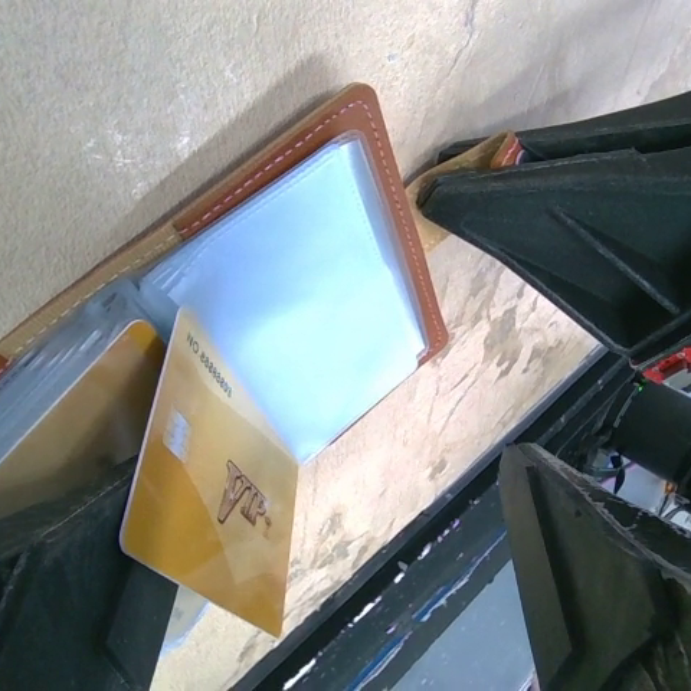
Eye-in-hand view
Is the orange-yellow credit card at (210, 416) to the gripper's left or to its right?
left

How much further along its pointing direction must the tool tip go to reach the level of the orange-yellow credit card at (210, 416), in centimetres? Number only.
0.6

